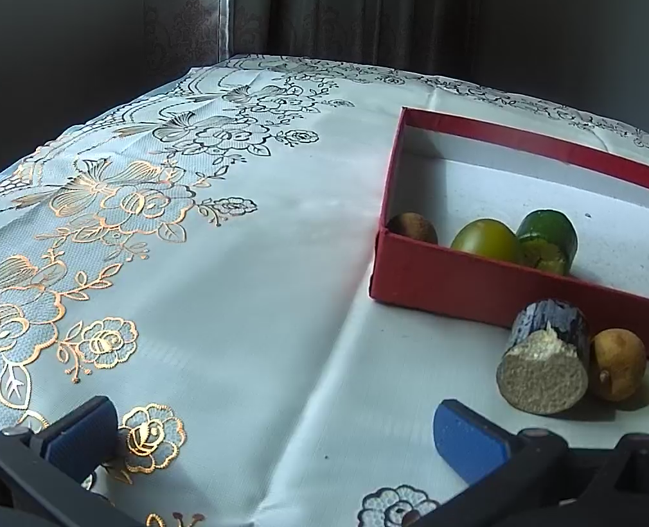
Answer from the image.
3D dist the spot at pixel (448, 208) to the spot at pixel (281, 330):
0.143 m.
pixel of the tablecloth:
(225, 280)
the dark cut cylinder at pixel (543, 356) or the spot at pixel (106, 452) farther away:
The dark cut cylinder at pixel (543, 356).
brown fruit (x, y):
(618, 363)
